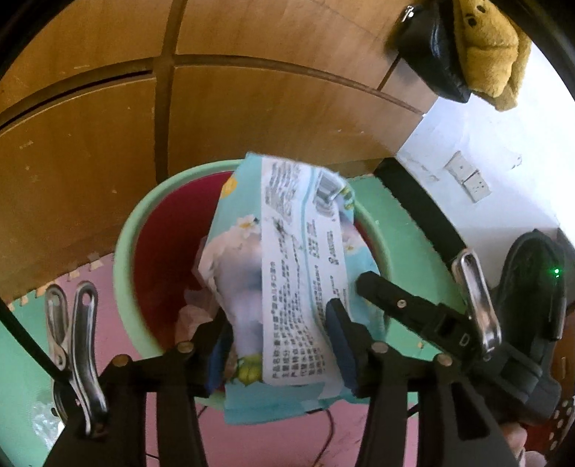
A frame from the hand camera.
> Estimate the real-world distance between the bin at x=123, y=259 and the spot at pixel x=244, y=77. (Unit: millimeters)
229 mm
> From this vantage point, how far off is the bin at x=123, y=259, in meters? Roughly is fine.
0.12 m
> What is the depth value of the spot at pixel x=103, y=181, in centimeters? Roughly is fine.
20 cm
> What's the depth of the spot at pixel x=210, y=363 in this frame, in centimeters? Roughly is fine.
7 cm
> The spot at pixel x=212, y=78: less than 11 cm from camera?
No
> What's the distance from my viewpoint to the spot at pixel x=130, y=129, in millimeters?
180 mm
